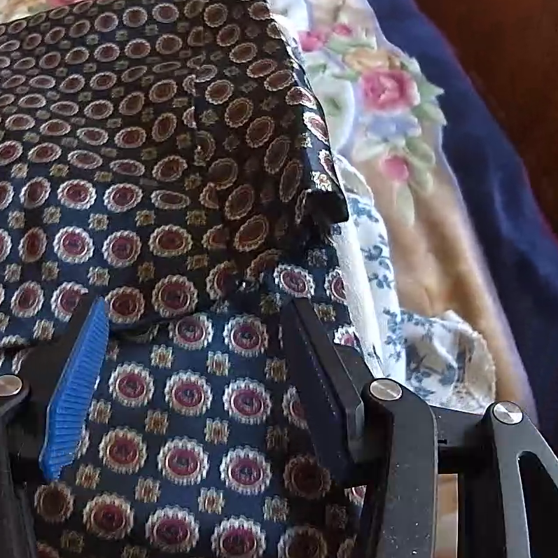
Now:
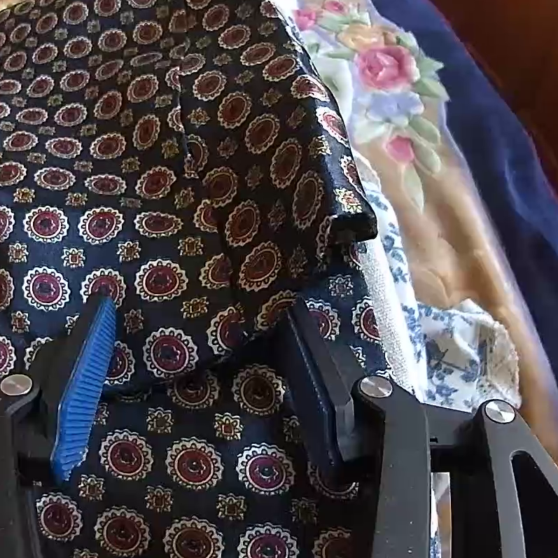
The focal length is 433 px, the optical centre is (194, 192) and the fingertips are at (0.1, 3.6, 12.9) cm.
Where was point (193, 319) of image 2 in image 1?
[195, 270]
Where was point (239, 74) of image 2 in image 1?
[245, 84]
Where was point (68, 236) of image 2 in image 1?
[95, 205]
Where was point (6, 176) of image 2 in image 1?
[43, 154]
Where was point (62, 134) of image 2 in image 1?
[91, 124]
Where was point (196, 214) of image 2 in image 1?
[202, 194]
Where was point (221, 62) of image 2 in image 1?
[230, 73]
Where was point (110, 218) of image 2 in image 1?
[131, 192]
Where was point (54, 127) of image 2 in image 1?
[84, 118]
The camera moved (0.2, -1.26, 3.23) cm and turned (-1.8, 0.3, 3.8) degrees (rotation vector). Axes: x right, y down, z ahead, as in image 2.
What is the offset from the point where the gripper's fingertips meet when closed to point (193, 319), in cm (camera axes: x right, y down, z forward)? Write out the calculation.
Same point in image 1: (195, 270)
Lens distortion: small
Corrected for the turn = (195, 270) rotated by (1.8, -0.3, -3.8) degrees = (197, 256)
Disparity in y = 256 - 319 = -63 px
Pixels from centre = 256 - 192 = 64 px
Depth = (focal length * move down - pixels from centre * move ahead) / disparity = (433 * (-1.26) - 64 * 3.23) / (-63) = (-545.58 - 206.72) / (-63) = -752.3 / (-63) = 11.9 cm
Right of the camera = (x - centre x) * depth / focal length = (193 - 194) * 11.9 / 433 = 0.0 cm
Down from the camera = (y - centre y) * depth / focal length = (319 - 192) * 11.9 / 433 = 3.5 cm
Offset = (right, down, depth) - fingertips = (0.0, 3.5, 11.9) - (0.1, 3.6, 12.9) = (-0.1, -0.1, -1.0) cm
If I closed now, would that point be between the fingertips? yes
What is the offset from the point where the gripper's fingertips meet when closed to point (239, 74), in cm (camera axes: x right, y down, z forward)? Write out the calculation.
Same point in image 1: (245, 84)
Lens distortion: small
Corrected for the turn = (245, 84) rotated by (1.8, -0.3, -3.8) degrees = (235, 66)
Disparity in y = 66 - 74 = -8 px, too small to triangulate
Depth by eye ~ 15.3 cm
Right of the camera = (x - centre x) * depth / focal length = (239 - 194) * 15.3 / 433 = 1.6 cm
Down from the camera = (y - centre y) * depth / focal length = (74 - 192) * 15.3 / 433 = -4.2 cm
Offset = (right, down, depth) - fingertips = (1.6, -4.2, 15.3) - (0.1, 3.6, 12.9) = (1.5, -7.8, 2.4) cm
If I closed now, would that point be between the fingertips? no
